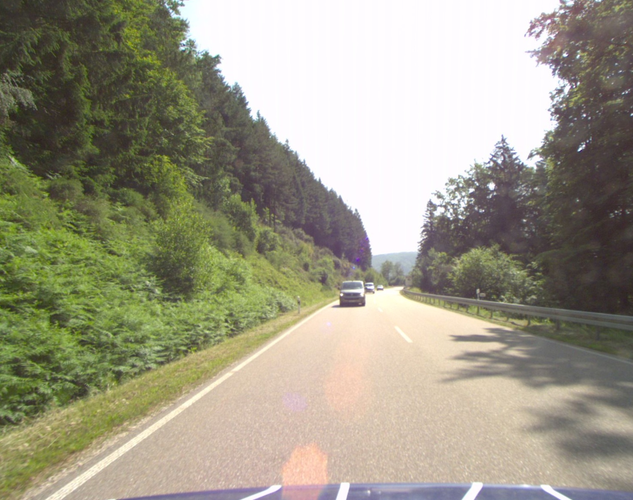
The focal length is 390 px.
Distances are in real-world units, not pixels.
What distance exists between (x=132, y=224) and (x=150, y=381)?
44.0 feet

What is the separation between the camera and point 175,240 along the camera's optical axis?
15.8m

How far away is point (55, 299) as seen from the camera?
821 centimetres

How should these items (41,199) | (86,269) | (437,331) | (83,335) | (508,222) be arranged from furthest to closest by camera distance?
(508,222)
(41,199)
(437,331)
(86,269)
(83,335)

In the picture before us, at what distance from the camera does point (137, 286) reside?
12.9 meters

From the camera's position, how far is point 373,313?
2175 cm

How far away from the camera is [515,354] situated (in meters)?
8.52

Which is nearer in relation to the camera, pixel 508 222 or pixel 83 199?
pixel 83 199

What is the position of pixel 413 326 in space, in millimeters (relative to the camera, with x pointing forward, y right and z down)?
(14939, 3892, 3021)

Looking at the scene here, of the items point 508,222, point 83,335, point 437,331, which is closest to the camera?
point 83,335

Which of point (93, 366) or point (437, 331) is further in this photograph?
point (437, 331)

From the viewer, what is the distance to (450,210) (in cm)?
7396

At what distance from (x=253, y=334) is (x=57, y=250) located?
6549 mm

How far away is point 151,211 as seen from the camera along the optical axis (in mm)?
21724

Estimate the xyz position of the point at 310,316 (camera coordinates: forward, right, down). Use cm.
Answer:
(2116, -22, 367)

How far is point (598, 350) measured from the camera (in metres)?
8.50

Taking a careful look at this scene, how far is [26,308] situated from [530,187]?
68.3 m

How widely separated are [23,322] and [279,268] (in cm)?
3695

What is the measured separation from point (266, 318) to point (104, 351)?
12156 millimetres

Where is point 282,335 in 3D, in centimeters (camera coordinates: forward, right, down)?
(1350, -111, 301)

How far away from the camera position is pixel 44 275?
9373mm

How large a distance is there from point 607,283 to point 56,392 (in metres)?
24.4

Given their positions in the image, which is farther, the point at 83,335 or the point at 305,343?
the point at 305,343
